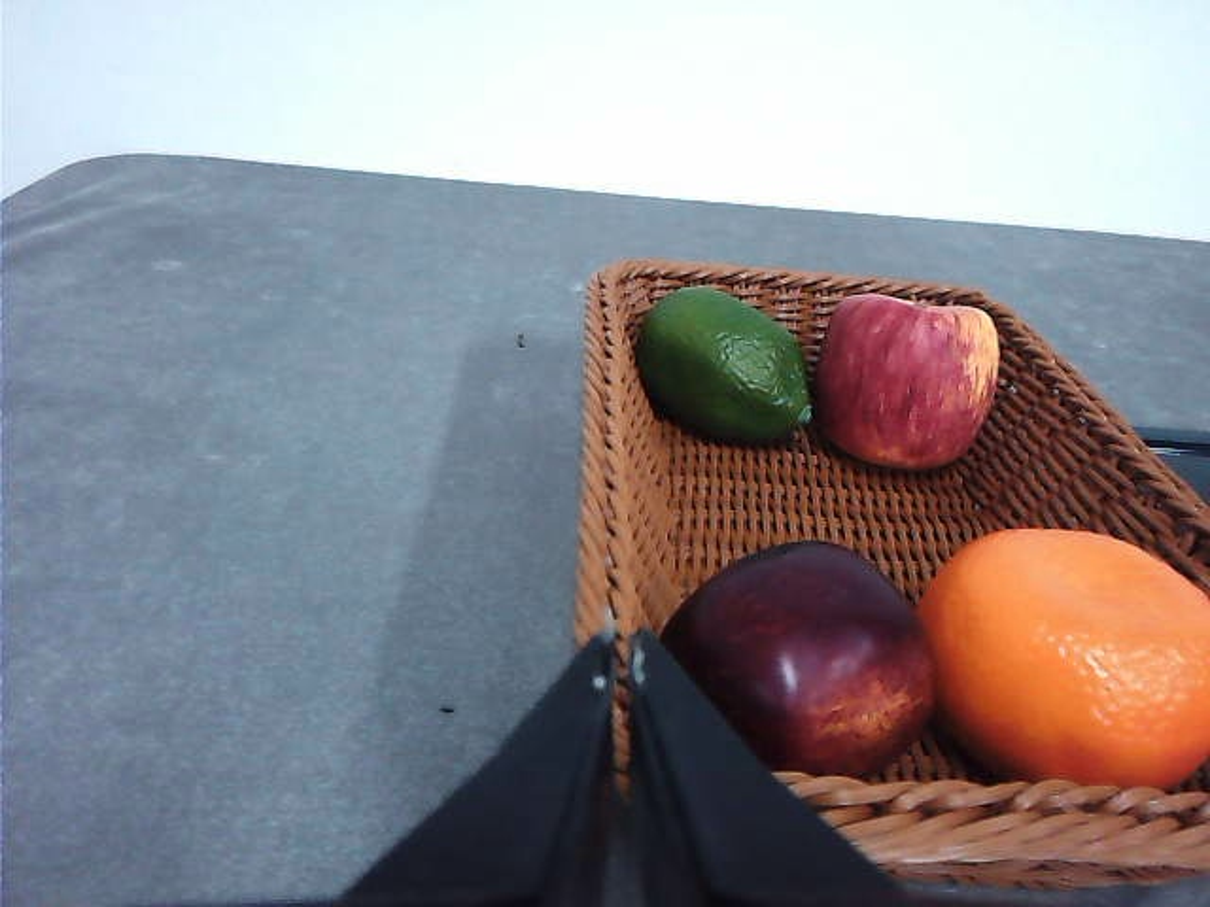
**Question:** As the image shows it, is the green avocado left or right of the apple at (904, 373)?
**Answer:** left

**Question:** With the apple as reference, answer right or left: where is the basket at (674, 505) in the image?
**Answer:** left

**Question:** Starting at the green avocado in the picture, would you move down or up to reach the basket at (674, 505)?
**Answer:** down

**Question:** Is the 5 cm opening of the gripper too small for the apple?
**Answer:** yes

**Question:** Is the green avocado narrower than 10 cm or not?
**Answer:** yes

